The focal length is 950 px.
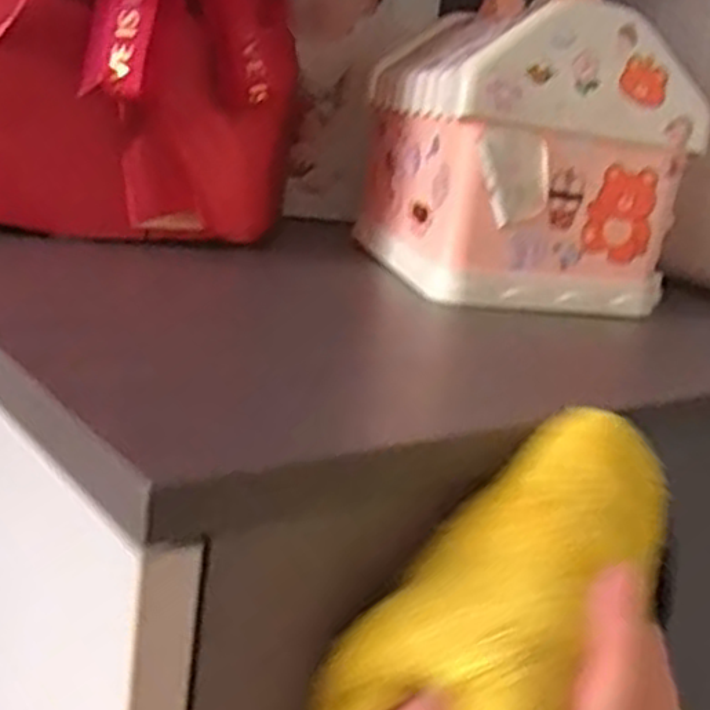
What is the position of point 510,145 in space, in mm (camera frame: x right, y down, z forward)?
(77, -104, 465)

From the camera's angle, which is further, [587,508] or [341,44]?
[341,44]

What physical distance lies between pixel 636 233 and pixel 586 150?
2.18 inches

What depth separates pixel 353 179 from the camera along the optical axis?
705mm

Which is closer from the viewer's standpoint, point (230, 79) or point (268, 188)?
point (230, 79)

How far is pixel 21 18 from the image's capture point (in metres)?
0.458

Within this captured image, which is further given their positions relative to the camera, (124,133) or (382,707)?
(124,133)

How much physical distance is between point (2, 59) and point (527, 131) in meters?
0.264

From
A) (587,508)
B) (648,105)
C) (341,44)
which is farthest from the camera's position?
(341,44)

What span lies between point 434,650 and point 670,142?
1.070 feet

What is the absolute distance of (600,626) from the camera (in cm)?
26.9

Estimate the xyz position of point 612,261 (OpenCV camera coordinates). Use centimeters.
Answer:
(13.7, -5.0, 50.1)

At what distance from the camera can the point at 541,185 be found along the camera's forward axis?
47.7cm

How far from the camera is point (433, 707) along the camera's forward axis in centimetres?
27.3

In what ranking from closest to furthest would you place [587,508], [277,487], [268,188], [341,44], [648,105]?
[277,487] → [587,508] → [648,105] → [268,188] → [341,44]

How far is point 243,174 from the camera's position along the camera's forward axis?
55.6 centimetres

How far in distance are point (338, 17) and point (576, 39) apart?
0.809 feet

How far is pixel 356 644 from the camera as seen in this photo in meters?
0.276

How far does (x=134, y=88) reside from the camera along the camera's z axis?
1.552ft

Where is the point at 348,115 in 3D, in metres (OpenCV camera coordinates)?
(-0.005, -0.175, 0.685)

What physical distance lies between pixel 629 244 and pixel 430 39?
0.193 metres

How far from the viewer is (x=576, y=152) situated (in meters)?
0.477

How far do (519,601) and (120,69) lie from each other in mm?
329
